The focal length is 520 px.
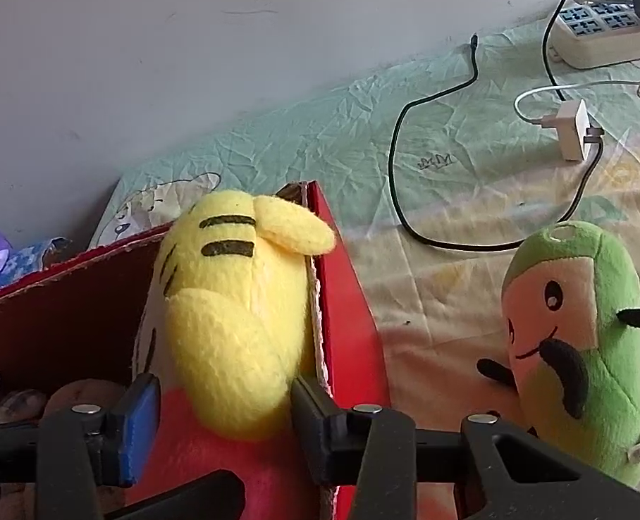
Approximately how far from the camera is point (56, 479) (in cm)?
6.5

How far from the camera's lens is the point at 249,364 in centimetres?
12.8

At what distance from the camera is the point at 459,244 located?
36.0cm

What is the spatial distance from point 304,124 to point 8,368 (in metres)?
0.396

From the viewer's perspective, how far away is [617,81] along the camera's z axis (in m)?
0.407

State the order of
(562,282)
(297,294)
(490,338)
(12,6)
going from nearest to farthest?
(297,294), (562,282), (490,338), (12,6)

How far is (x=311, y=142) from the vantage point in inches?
21.10

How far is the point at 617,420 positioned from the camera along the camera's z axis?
0.183 meters

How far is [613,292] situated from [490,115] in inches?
11.39

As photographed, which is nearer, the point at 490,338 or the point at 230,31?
the point at 490,338

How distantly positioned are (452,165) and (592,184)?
0.122m

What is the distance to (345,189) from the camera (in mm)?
454

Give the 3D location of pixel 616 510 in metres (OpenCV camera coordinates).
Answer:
(0.044, 0.034, 0.060)

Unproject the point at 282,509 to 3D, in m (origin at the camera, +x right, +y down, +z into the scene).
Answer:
(-0.008, 0.062, 0.122)

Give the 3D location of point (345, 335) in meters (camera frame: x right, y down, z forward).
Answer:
(0.010, 0.027, 0.189)

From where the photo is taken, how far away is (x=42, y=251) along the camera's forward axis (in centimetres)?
61.3

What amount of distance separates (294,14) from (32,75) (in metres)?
0.336

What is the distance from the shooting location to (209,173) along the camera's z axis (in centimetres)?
56.6

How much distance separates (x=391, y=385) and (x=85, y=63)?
20.54 inches

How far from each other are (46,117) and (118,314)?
17.92 inches

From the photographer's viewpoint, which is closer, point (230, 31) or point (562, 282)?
point (562, 282)

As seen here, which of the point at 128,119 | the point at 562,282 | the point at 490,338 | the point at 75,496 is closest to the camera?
the point at 75,496

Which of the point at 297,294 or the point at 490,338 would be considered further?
the point at 490,338
